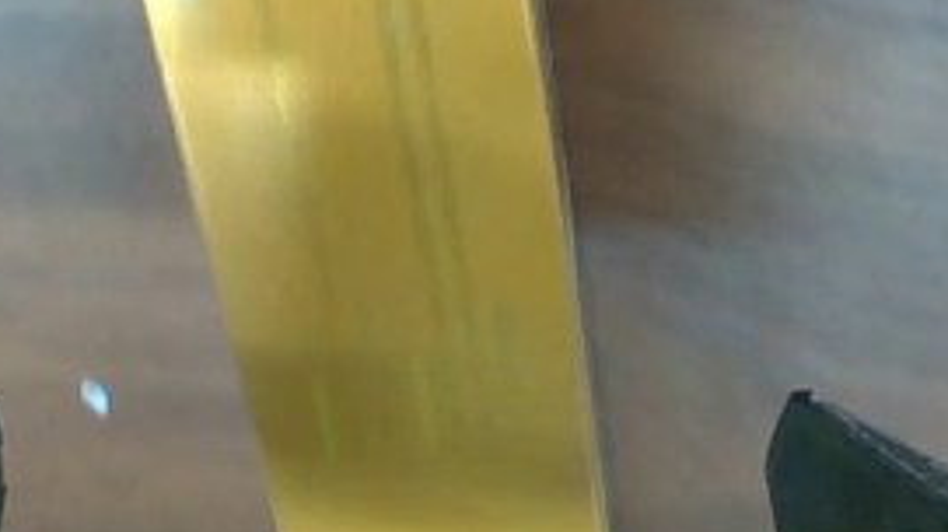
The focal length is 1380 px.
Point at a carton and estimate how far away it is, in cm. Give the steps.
Location: (404, 456)
Edge pixels: (261, 456), (593, 411)
Size in the image = √((593 - 261)² + (456 - 411)²) = 335 px
True size ≈ 3.9 cm
Depth = focal length · true size / size in the image = 1380 · 3.9 / 335 = 16.1 cm
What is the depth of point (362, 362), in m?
0.156
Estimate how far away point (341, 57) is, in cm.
14.1
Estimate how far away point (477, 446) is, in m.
0.160
